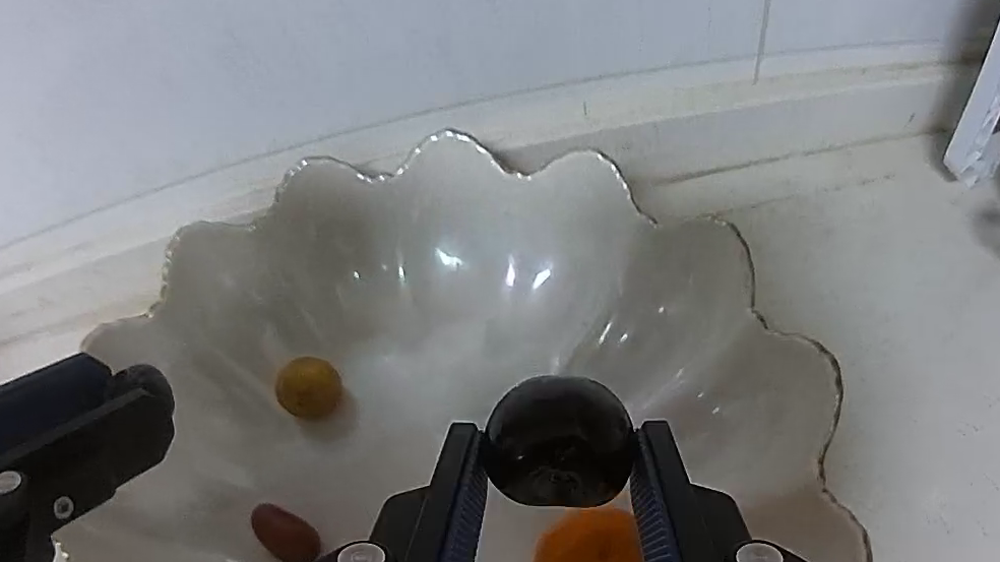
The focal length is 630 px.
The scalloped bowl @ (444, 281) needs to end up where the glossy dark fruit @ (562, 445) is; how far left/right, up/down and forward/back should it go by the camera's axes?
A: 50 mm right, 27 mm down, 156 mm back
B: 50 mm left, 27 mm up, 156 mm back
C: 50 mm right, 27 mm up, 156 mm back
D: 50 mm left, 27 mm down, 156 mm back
A
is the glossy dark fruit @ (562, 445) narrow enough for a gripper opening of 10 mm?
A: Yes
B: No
B
